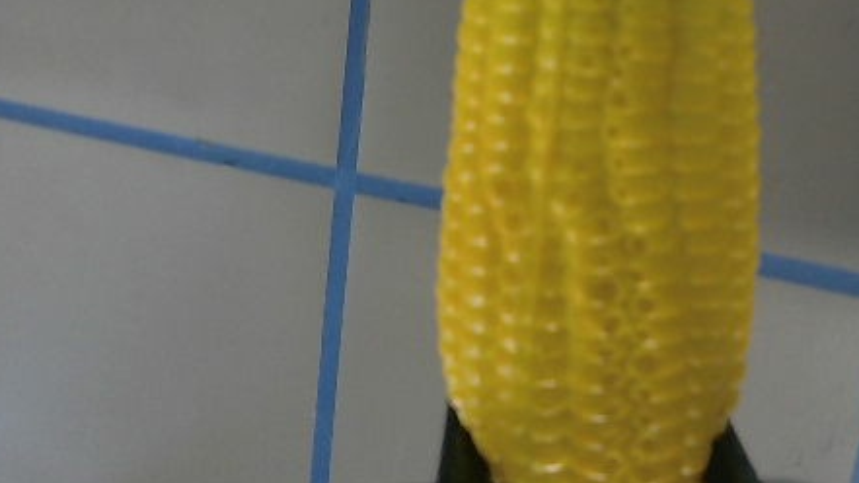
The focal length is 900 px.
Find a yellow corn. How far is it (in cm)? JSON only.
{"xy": [597, 238], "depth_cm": 11.4}
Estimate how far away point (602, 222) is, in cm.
11.4
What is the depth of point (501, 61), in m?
0.117
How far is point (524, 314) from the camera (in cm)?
11.6
